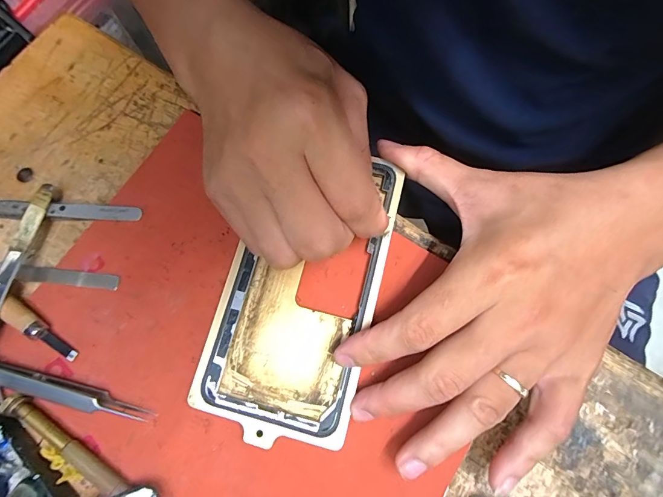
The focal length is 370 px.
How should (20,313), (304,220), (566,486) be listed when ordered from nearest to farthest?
(304,220)
(566,486)
(20,313)

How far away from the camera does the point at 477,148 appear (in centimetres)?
34.0

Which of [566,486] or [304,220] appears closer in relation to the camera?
[304,220]

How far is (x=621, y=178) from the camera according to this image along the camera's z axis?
18.3cm

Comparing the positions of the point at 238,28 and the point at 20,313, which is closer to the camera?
the point at 238,28

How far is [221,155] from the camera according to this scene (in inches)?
6.85

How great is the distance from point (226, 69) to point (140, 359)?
0.539 ft

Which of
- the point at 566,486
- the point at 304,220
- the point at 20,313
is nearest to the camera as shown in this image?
the point at 304,220

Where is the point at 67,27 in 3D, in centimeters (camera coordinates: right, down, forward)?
(-20.5, -17.2, 28.7)

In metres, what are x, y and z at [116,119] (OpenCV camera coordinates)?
(-0.152, -0.091, 0.261)

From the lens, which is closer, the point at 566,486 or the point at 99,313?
the point at 566,486

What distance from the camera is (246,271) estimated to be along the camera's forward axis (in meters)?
0.213

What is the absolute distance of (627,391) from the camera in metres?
0.193

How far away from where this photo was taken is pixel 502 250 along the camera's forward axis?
0.167 m

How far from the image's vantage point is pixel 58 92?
10.65 inches

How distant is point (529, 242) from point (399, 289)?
0.235 feet

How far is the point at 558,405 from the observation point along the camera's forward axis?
0.169m

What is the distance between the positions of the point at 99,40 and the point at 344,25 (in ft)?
1.593

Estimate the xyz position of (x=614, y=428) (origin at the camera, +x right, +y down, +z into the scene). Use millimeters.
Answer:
(145, 92, 188)

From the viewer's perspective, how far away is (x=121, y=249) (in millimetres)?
230

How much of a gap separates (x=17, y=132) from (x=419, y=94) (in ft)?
1.006

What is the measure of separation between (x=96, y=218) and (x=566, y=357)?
0.895 feet

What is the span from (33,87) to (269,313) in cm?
24.9
